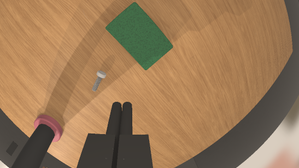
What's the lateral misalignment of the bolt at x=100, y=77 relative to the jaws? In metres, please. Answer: Left 0.049 m.
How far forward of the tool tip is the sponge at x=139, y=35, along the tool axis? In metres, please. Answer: Around 0.098 m.
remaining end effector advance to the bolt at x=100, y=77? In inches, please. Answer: Around 4.3 in.
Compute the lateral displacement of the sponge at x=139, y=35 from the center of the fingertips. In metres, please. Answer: Right 0.024 m.
